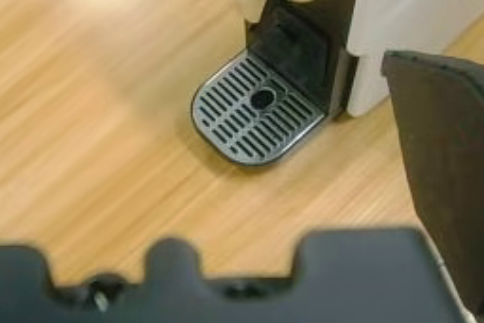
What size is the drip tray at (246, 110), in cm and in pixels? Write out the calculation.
True size: about 7.9 cm
Edges: (215, 75), (288, 148)
Apparent size = sqrt((288 - 215)^2 + (148 - 75)^2) = 103 px
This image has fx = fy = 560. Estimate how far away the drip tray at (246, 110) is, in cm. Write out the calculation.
Depth = focal length * true size / apparent size = 560 * 7.9 / 103 = 43.0 cm
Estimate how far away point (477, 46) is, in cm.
43.6
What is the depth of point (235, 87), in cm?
42.7
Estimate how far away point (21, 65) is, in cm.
50.1
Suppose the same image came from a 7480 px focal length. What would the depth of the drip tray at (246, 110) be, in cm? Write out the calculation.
Depth = focal length * true size / apparent size = 7480 * 7.9 / 103 = 573.7 cm
